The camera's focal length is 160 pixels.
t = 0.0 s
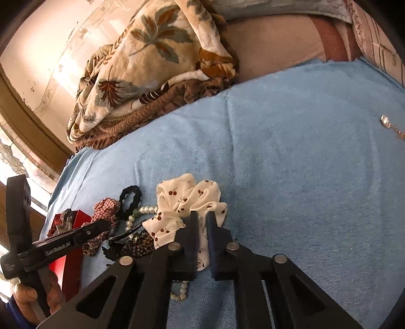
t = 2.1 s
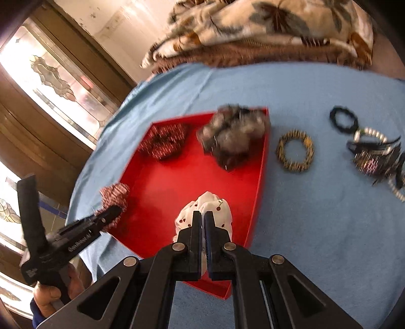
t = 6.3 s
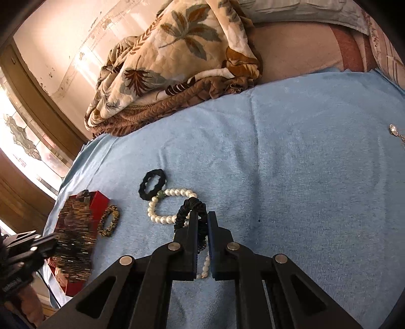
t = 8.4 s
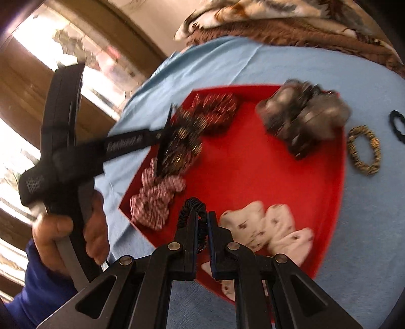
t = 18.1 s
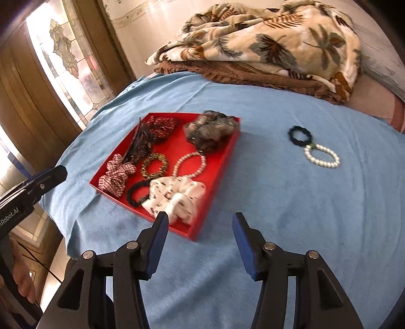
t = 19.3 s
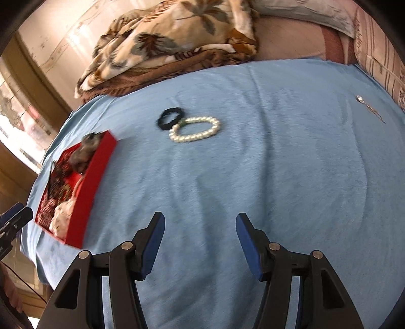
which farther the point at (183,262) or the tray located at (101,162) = the tray located at (101,162)
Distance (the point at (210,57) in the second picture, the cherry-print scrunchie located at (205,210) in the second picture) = 49 cm
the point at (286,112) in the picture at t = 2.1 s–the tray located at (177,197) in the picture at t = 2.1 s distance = 22 cm
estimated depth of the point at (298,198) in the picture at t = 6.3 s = 13 cm
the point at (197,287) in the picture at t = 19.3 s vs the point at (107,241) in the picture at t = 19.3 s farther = the point at (107,241) in the picture at t = 19.3 s
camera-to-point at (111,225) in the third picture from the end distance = 24 cm
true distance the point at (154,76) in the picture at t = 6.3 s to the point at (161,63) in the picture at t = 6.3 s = 4 cm
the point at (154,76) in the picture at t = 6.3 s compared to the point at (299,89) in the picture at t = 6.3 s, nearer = the point at (299,89) in the picture at t = 6.3 s
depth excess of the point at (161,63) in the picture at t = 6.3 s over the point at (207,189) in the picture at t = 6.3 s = 10 cm
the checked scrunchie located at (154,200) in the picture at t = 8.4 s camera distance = 17 cm
